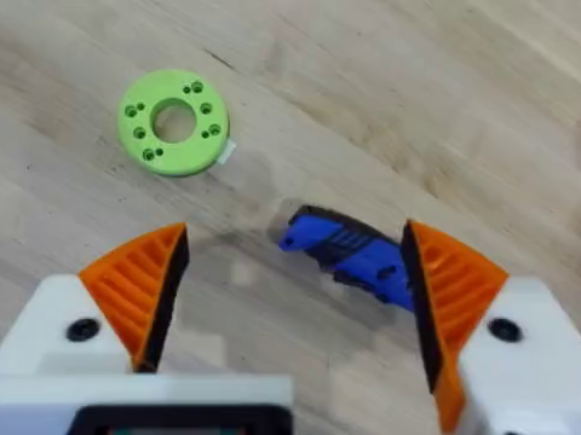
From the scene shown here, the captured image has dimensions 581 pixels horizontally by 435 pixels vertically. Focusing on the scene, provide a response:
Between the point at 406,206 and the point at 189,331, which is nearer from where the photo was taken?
the point at 189,331

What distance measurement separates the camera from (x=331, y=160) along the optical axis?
403mm

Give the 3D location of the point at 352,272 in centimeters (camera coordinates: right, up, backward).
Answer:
(5.1, -4.5, -36.5)

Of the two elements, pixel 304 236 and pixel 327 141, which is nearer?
pixel 304 236

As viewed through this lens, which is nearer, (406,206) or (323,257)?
(323,257)

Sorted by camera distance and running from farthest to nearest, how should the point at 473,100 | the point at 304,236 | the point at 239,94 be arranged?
the point at 473,100
the point at 239,94
the point at 304,236

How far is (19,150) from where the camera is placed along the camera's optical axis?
361 mm

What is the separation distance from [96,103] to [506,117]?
1.249ft

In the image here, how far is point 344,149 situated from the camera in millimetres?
406

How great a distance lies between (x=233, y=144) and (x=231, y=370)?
0.646 ft

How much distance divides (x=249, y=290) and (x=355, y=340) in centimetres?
10.5

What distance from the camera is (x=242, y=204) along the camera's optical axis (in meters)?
0.389

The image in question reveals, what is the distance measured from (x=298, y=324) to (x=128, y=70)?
10.48 inches

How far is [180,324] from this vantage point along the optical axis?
37.7cm

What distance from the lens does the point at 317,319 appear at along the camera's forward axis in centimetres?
39.6

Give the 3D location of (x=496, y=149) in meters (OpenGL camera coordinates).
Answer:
(0.199, 0.066, -0.430)

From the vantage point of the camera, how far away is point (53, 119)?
36.6 cm

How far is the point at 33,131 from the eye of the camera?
0.364 meters

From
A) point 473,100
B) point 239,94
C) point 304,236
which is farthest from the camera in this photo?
point 473,100

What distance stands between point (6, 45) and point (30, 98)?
0.049m

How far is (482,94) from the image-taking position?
1.412 feet

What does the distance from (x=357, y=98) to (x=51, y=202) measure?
11.10 inches

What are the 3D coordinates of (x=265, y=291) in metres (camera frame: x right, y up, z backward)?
(-0.022, -0.065, -0.389)
